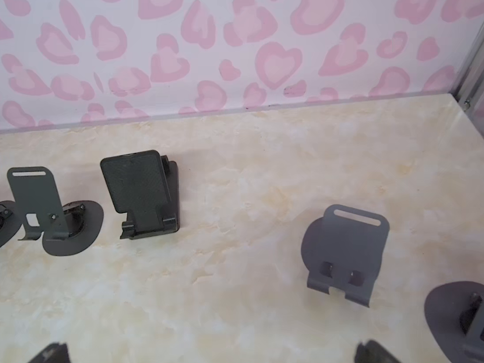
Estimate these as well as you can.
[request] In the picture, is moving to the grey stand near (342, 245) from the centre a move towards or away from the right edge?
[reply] towards
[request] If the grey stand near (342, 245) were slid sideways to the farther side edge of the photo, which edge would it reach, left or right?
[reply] left
